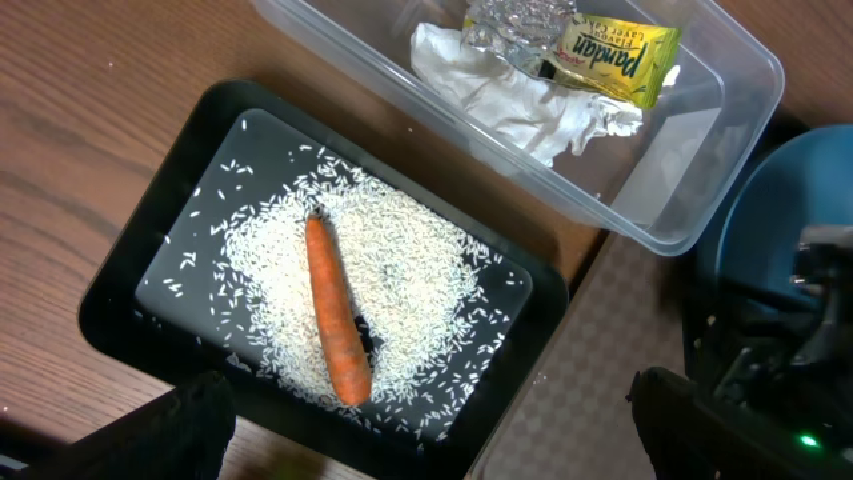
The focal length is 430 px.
[request] After a quarter turn to the right, which edge would the black rice tray @ 169,307 be closer to, the bottom or top?
[A] bottom
[B] top
[reply] B
[request] Pick true or false: the black rice tray @ 169,307 would be the shorter one if set beside the orange carrot.
[A] true
[B] false
[reply] B
[request] Would a computed width ratio of the black rice tray @ 169,307 over the orange carrot above one be a mistake?
[A] yes
[B] no
[reply] B
